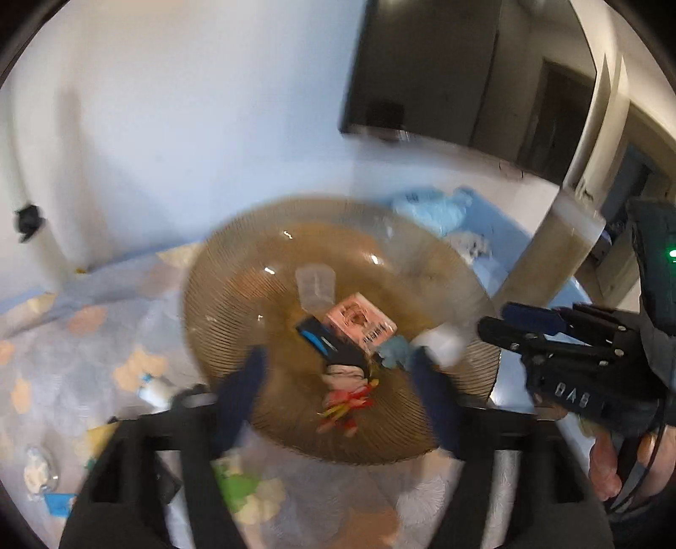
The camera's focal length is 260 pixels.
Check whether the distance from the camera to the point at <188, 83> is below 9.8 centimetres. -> No
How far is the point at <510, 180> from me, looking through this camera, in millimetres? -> 618 millimetres, roughly.
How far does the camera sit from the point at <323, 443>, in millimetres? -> 129 millimetres, roughly.
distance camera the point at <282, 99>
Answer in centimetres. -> Around 24.8 centimetres.
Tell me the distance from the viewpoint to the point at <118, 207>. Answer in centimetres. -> I'd estimate 22.3 centimetres.
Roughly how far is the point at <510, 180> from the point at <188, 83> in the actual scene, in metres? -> Estimated: 0.821 metres.
